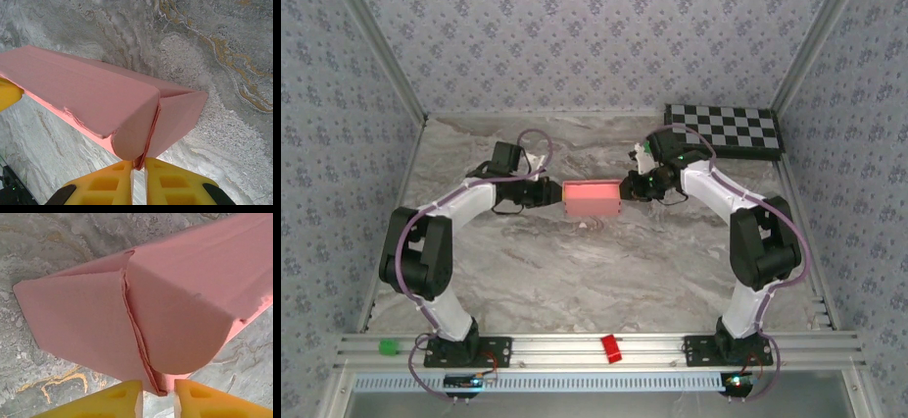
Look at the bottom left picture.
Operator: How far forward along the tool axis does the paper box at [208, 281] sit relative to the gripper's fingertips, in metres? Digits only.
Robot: 0.006
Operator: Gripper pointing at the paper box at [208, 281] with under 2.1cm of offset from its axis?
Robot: nope
